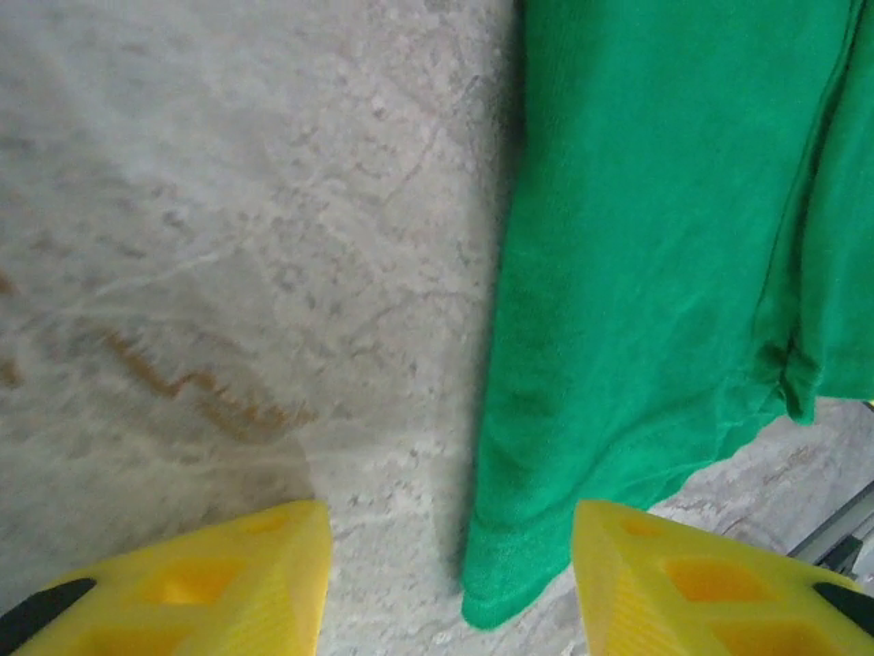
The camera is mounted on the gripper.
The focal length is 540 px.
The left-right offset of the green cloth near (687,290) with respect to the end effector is 69 millimeters to the right.
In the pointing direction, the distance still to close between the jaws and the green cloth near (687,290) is 78 millimeters.
